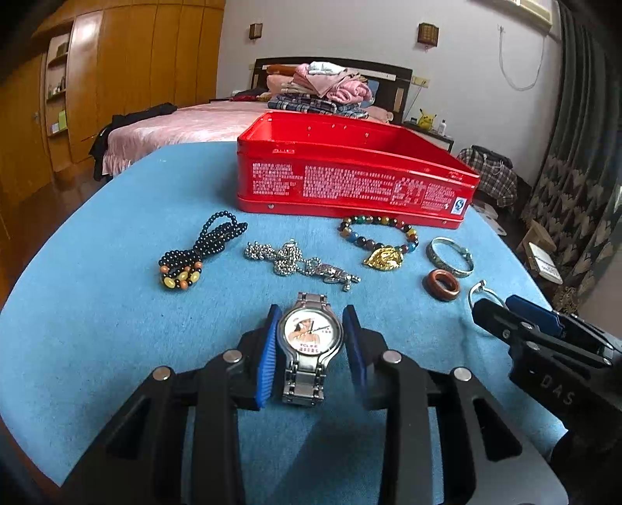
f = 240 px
**Question:** Depth check: is the spot at pixel (506, 195) in front of the spot at pixel (379, 221) from the camera's point of view? Return a boolean.
**Answer:** false

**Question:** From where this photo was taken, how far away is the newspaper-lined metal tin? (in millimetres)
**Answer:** newspaper-lined metal tin not visible

**Question:** Let me check the distance from the steel watch at (308, 342) to the spot at pixel (324, 275). (in millimetres)
**Answer:** about 67 mm

**Question:** Find an open red tin. Give the pixel, then the depth in millimetres.
**Answer:** (350, 171), 188 mm

**Question:** distance camera the spot at pixel (244, 197)
(in millimetres)
**Answer:** about 200 mm

